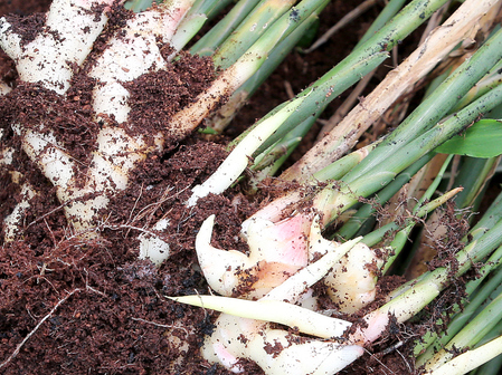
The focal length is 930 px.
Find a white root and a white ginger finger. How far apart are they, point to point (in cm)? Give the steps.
White root: at (251, 300), depth ≈ 41.4 cm
White ginger finger: at (271, 314), depth ≈ 40.5 cm
Difference across the image ≈ 1.0 cm
Depth difference = 41.4 − 40.5 = 0.9 cm
Distance = √(difference across the image² + depth difference²) = √(1.0² + 0.9²) = 1.3 cm
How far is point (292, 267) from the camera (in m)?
0.425
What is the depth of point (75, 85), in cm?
46.6
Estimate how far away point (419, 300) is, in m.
0.436
